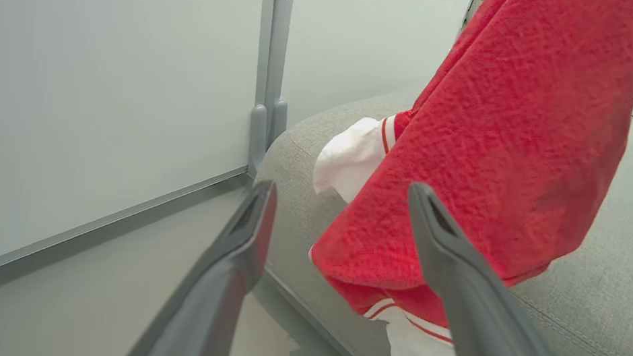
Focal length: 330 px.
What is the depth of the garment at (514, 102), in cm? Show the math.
Real size ≈ 14.0 cm
Opposite edges: (455, 44), (605, 193)
Size in the image = √((605 - 455)² + (193 - 44)²) = 211 px
Distance = focal length · real size / size in the image = 330 · 14.0 / 211 = 21.9 cm
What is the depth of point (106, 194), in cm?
58.2
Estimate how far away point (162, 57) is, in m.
0.541
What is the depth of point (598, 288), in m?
0.321
